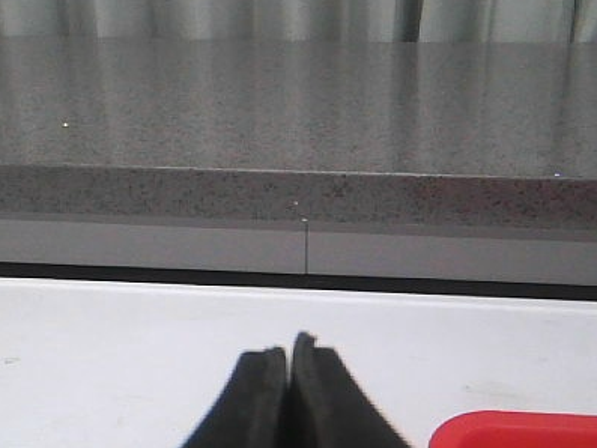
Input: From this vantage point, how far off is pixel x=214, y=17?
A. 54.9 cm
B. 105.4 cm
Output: B. 105.4 cm
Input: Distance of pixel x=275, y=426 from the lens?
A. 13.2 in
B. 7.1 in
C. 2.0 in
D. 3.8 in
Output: D. 3.8 in
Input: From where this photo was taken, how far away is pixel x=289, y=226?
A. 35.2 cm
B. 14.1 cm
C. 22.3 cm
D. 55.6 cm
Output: D. 55.6 cm
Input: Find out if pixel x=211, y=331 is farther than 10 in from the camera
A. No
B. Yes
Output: B. Yes
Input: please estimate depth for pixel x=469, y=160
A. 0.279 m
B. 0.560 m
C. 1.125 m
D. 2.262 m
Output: B. 0.560 m
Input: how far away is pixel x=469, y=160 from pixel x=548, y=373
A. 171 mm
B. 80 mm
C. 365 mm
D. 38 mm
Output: A. 171 mm
